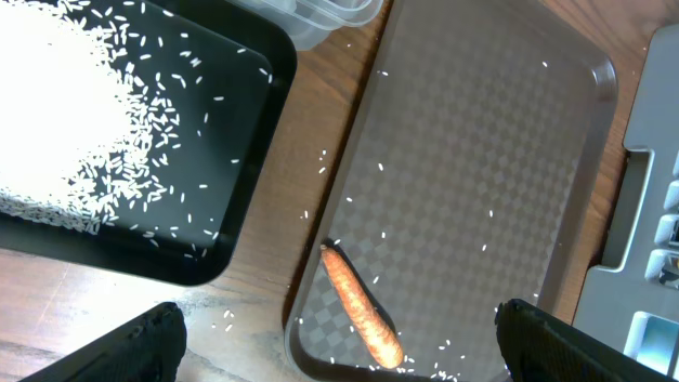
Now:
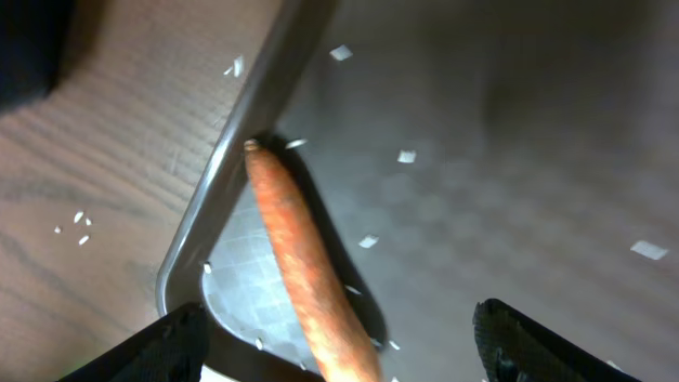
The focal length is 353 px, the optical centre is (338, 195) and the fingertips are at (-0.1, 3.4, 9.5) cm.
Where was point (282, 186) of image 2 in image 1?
[340, 262]
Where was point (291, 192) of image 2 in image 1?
[344, 263]
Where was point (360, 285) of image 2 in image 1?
[377, 303]
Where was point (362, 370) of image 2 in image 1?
[394, 342]
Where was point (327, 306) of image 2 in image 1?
[372, 313]
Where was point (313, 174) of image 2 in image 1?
[347, 253]
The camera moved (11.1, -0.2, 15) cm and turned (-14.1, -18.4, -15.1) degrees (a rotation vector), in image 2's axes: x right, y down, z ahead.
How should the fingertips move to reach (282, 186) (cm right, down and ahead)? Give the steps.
Match in image 1: (340, 262)
Lens distortion: small
Without the rotation = (340, 262) rotated by (14.1, 18.4, 15.1) degrees = (449, 189)
Parallax in x = 449 − 282 = 167 px
Pixels from centre = 449 − 338 = 111 px
Depth = (focal length × move right − pixels from centre × move ahead) ÷ parallax = (353 × 11.1 − 111 × 15) ÷ 167 = (3918.3 − 1665) ÷ 167 = 2253.3 ÷ 167 = 13.5 cm
Right of the camera = (x − centre x) × depth ÷ focal length = (282 − 338) × 13.5 ÷ 353 = -2.1 cm
Down from the camera = (y − centre y) × depth ÷ focal length = (186 − 195) × 13.5 ÷ 353 = -0.3 cm
Offset = (right, down, depth) − fingertips = (-2.1, -0.3, 13.5) − (-0.1, 3.4, 9.5) = (-2.0, -3.7, 4.0) cm
Between the fingers? no
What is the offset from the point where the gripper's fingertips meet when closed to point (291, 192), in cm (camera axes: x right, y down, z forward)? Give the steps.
Match in image 1: (344, 263)
Lens distortion: small
Without the rotation = (344, 263) rotated by (14.1, 18.4, 15.1) degrees = (453, 191)
Parallax in x = 453 − 291 = 162 px
Pixels from centre = 453 − 338 = 115 px
Depth = (focal length × move right − pixels from centre × move ahead) ÷ parallax = (353 × 11.1 − 115 × 15) ÷ 162 = (3918.3 − 1725) ÷ 162 = 2193.3 ÷ 162 = 13.5 cm
Right of the camera = (x − centre x) × depth ÷ focal length = (291 − 338) × 13.5 ÷ 353 = -1.8 cm
Down from the camera = (y − centre y) × depth ÷ focal length = (192 − 195) × 13.5 ÷ 353 = -0.1 cm
Offset = (right, down, depth) − fingertips = (-1.8, -0.1, 13.5) − (-0.1, 3.4, 9.5) = (-1.7, -3.5, 4.0) cm
Between the fingers? no
